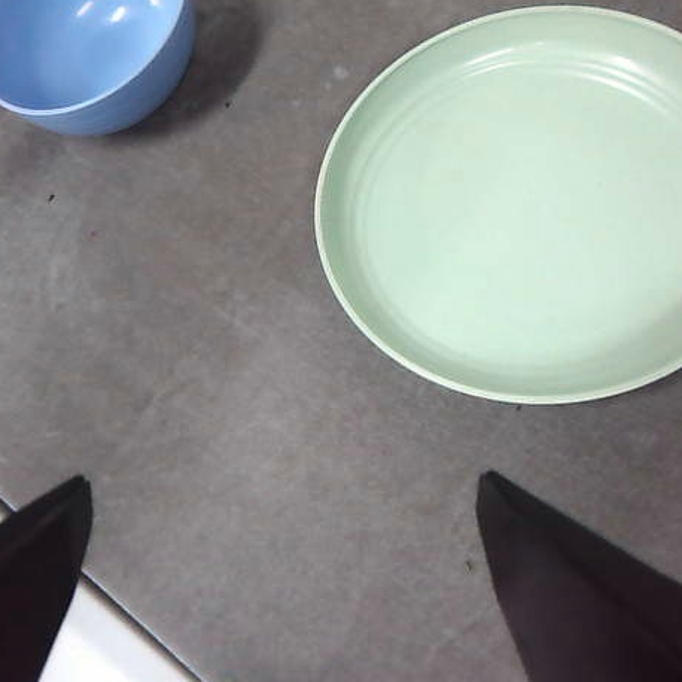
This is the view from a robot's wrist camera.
> Could you tell me how far to the left or right the bowl at x=79, y=57 is from the fingers?
132mm left.
> Where does the plate at x=532, y=203 sit, left or right, with respect to the gripper?
Right.
> Homework: in the wrist camera image, how far above or below the gripper axis is the bowl at x=79, y=57?
81mm up.
> Advance the TCP 90mm along its approach direction: would it remain short of the plate at x=532, y=203? Answer yes or no.
Yes.
> Along the approach vector, what's the offset from the TCP to the bowl at x=79, y=57?
367mm.
